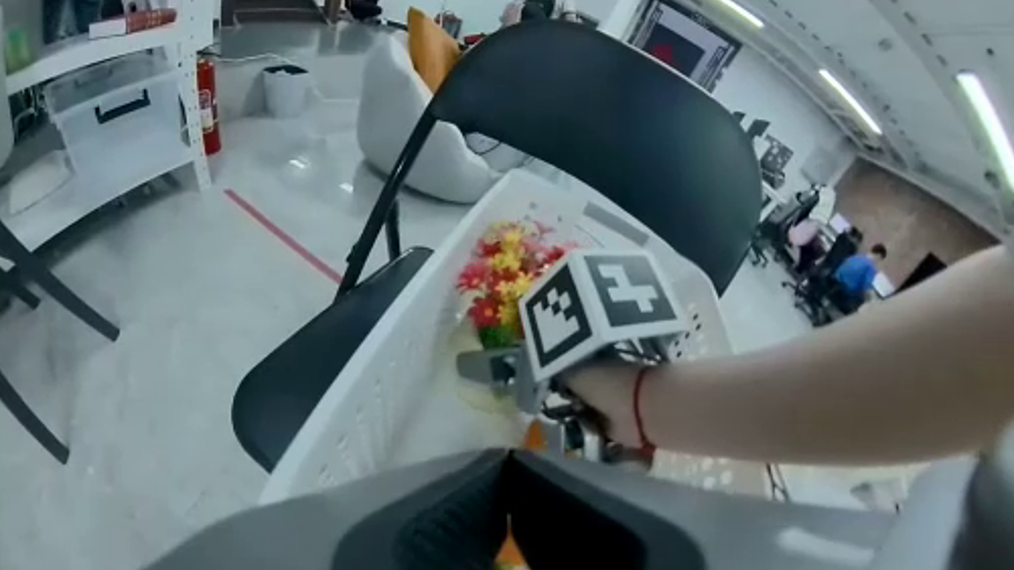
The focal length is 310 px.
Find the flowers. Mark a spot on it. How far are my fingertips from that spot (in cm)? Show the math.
Where the fingertips would meet: pixel (523, 437), depth ≈ 11.0 cm
Flowers: pixel (499, 278), depth ≈ 25.8 cm
Forward = object depth - fingertip depth = 25.8 - 11.0 = 14.8 cm
Right of the fingertips ≈ -1.0 cm
Down from the fingertips ≈ -6.9 cm
Total distance = √(forward² + right² + down²) = √(14.8² + (-1.0)² + (-6.9)²) = 16.4 cm
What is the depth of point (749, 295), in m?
2.152
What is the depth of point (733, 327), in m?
1.647
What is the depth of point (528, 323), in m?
0.215
